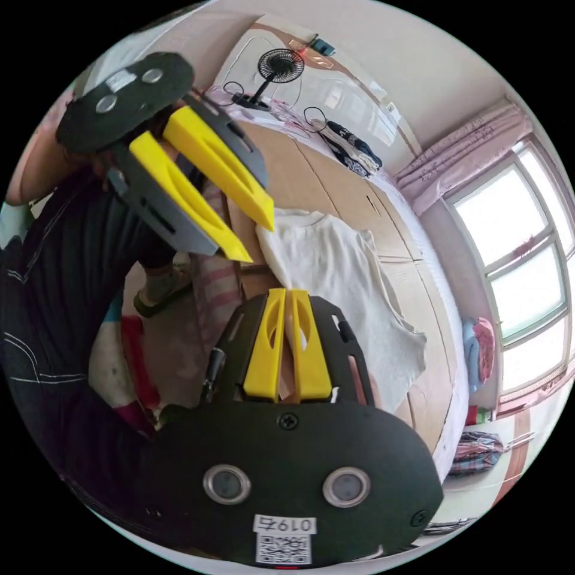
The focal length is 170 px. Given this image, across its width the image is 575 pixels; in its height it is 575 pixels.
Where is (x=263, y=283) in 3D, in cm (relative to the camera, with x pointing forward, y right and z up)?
(23.6, -3.6, 1.3)

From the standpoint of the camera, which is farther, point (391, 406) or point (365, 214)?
point (365, 214)

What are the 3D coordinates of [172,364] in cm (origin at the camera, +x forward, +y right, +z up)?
(65.2, -56.4, -35.2)

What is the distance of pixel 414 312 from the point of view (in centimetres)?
47.4

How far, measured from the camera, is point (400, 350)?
30.2 centimetres

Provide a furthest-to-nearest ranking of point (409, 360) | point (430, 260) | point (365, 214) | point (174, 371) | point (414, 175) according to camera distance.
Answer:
1. point (414, 175)
2. point (430, 260)
3. point (174, 371)
4. point (365, 214)
5. point (409, 360)

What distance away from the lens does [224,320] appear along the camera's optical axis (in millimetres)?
239

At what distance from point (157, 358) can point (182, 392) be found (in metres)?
0.205

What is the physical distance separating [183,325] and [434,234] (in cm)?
281.9

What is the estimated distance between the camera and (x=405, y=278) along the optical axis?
53.6 cm

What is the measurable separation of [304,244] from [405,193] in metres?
2.529

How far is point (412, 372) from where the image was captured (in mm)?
298

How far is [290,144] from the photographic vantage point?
0.474 meters

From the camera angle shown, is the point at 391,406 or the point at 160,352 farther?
the point at 160,352

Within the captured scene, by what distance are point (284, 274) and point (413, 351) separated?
1.138ft

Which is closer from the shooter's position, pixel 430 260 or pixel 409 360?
pixel 409 360

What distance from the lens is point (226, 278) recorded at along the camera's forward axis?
247mm

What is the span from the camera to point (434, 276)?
1038 millimetres

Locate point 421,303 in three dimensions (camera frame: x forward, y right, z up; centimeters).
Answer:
(55.8, 54.0, -4.7)

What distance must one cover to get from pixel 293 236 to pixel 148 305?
77.1 centimetres

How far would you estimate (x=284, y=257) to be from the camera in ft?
0.801

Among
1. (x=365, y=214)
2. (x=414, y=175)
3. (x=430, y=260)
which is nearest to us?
(x=365, y=214)

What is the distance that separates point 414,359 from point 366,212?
523mm
